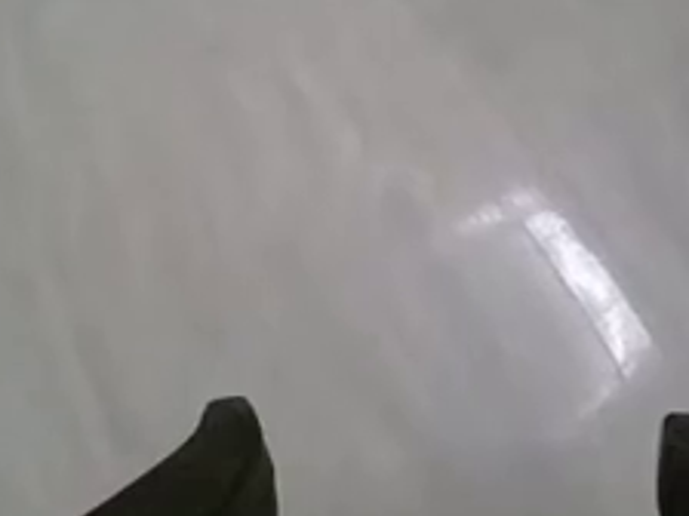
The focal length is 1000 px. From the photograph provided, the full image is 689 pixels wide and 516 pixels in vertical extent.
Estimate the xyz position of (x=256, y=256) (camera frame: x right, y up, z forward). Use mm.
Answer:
(-16, 0, 186)

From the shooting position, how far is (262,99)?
0.194m

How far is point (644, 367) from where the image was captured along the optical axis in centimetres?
17.3

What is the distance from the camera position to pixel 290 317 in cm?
18.2

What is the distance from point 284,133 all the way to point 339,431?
5.8 centimetres

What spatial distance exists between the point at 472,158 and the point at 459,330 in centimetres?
3.3

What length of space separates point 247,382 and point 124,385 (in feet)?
0.075

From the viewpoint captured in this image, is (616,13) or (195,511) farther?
(616,13)

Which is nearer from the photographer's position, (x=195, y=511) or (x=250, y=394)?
(x=195, y=511)

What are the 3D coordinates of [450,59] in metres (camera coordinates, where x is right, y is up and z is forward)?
(0.021, 0.038, 0.192)

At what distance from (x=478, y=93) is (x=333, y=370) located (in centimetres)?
5.9

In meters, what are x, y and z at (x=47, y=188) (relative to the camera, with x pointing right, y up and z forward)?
(-0.057, 0.013, 0.194)

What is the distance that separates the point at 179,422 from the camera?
18.0 centimetres

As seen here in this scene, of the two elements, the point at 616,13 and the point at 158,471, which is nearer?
the point at 158,471

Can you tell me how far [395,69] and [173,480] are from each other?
4.85 inches

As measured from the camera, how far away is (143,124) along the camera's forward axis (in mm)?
196

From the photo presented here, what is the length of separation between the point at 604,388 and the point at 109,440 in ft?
0.293

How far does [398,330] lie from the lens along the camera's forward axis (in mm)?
179

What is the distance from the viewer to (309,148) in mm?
190

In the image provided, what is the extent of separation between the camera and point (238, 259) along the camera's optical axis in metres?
0.186

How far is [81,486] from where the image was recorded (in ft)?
0.586
